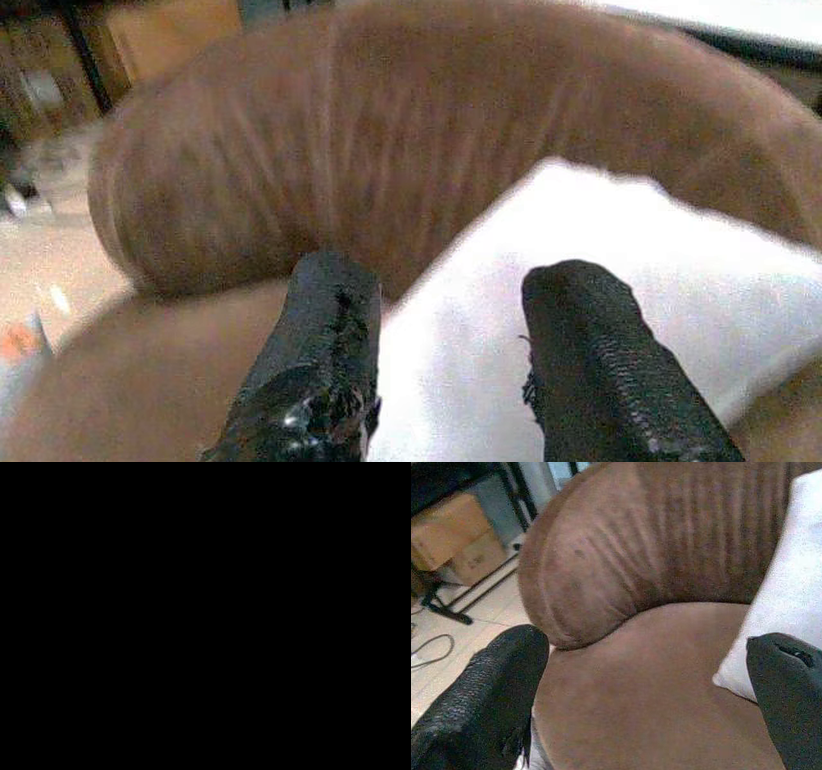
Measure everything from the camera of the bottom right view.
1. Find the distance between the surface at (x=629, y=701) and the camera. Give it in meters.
The surface at (x=629, y=701) has a depth from the camera of 0.560 meters.
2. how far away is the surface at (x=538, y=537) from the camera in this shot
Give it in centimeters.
The z-distance from the camera to the surface at (x=538, y=537) is 64.9 centimeters.
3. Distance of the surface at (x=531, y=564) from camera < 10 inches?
No
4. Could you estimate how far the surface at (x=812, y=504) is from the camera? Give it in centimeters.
The z-distance from the camera to the surface at (x=812, y=504) is 46.3 centimeters.
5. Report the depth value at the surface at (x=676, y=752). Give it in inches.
The surface at (x=676, y=752) appears at a camera distance of 18.7 inches.
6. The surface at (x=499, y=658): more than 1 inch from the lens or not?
Yes
